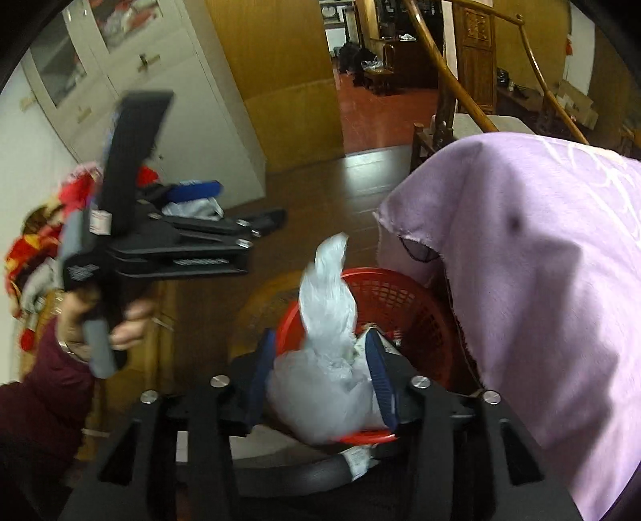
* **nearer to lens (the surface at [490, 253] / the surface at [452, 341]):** The surface at [490, 253]
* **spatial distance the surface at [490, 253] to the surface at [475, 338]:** 6.0 cm
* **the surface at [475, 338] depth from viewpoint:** 14.3 cm
